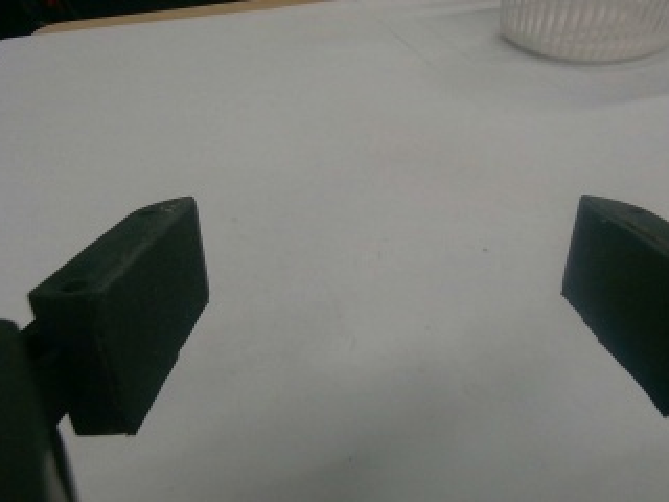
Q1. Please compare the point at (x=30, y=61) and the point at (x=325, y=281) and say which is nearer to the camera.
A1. The point at (x=325, y=281).

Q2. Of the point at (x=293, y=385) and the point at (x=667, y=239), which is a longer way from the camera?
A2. The point at (x=293, y=385).

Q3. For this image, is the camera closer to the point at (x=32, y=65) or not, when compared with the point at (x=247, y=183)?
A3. No.

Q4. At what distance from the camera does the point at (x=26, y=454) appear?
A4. 4.9 cm.

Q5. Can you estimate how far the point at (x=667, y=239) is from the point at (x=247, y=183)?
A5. 17.2 cm.

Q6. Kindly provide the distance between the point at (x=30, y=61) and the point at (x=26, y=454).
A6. 36.1 cm.

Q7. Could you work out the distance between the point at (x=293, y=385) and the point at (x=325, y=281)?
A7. 4.3 cm.

